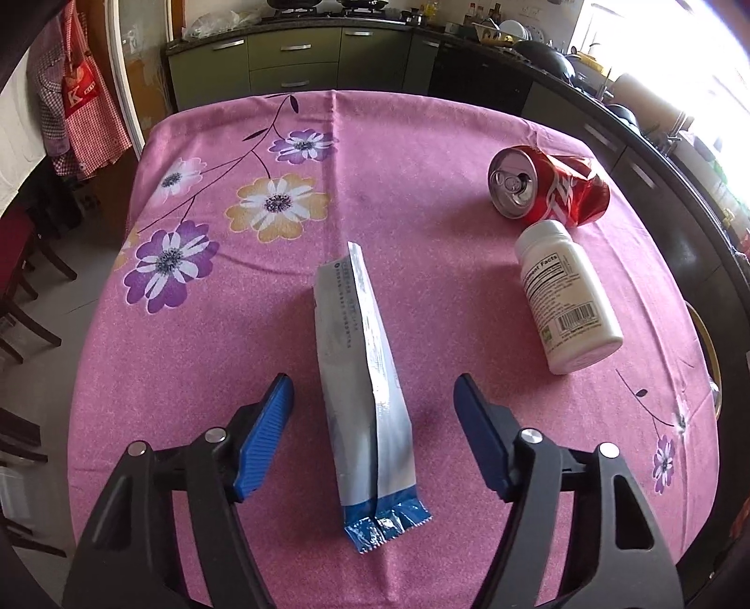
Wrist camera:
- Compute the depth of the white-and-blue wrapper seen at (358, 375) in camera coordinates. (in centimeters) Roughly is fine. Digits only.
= 11
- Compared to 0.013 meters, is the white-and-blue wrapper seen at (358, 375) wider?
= yes
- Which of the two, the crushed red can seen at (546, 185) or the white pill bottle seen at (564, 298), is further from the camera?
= crushed red can
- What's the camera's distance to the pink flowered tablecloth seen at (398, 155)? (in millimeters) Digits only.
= 226
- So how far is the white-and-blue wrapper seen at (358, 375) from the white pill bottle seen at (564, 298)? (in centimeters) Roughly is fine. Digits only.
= 10
